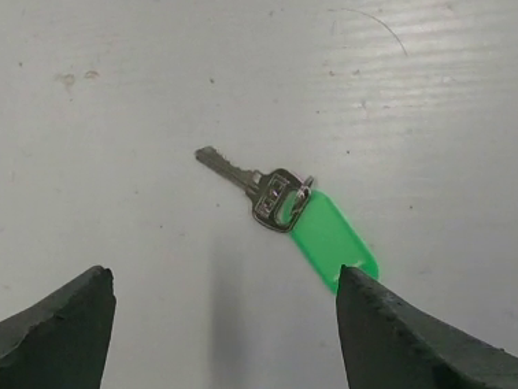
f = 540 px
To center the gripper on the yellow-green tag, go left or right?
Right.
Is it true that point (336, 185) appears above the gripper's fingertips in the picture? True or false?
True.
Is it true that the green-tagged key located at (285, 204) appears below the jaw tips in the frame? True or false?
False.
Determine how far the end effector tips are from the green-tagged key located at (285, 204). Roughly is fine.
7 cm.
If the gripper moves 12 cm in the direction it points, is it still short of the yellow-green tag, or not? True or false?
False.
